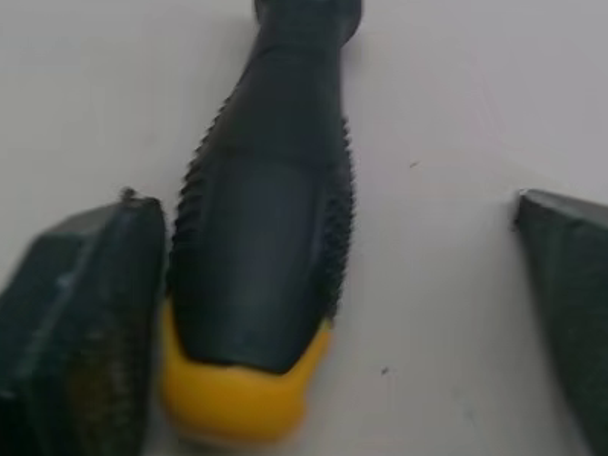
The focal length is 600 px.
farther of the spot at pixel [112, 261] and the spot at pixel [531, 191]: The spot at pixel [531, 191]
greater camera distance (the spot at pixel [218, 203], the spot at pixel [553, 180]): The spot at pixel [553, 180]
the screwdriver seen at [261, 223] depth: 8.2 cm
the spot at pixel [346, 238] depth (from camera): 8.9 cm
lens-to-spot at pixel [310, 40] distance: 10.2 cm
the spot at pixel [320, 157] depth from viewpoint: 8.7 cm
